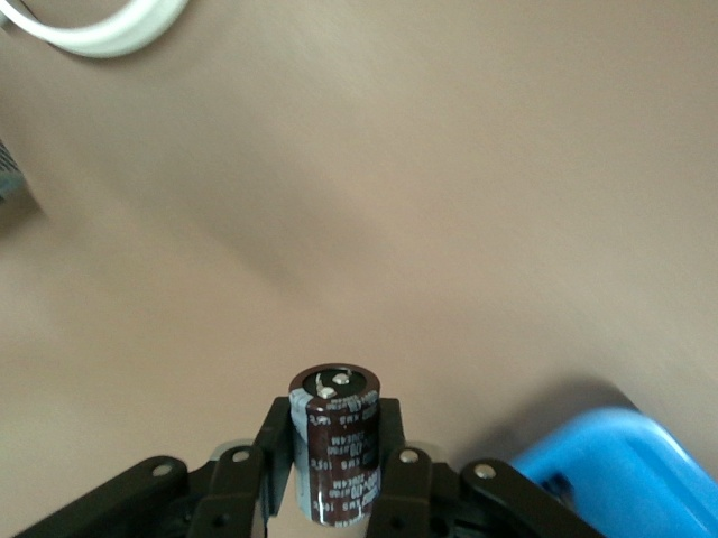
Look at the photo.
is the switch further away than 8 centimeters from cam can't see any switch
